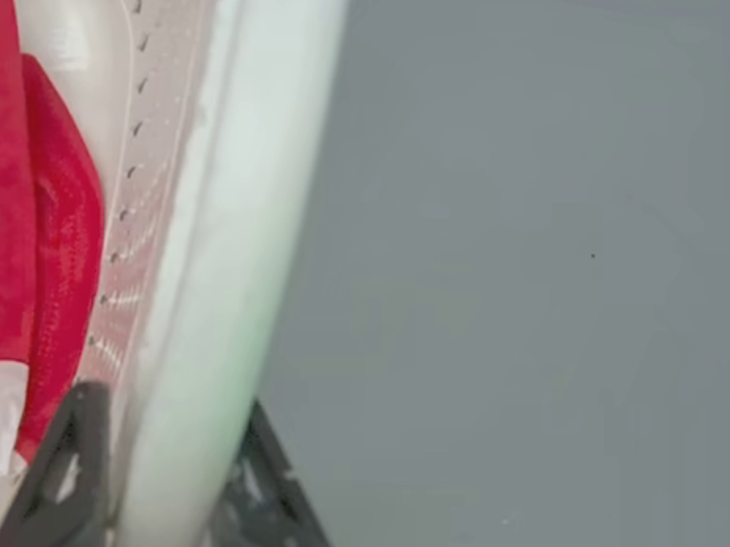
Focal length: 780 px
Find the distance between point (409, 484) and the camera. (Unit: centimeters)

41.8 cm

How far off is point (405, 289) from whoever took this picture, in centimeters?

43.3 cm

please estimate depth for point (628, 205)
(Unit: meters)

0.469 m

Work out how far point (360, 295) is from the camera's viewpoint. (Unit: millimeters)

426 mm

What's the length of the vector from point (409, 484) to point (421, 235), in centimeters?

13.1 cm

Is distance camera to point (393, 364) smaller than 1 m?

Yes

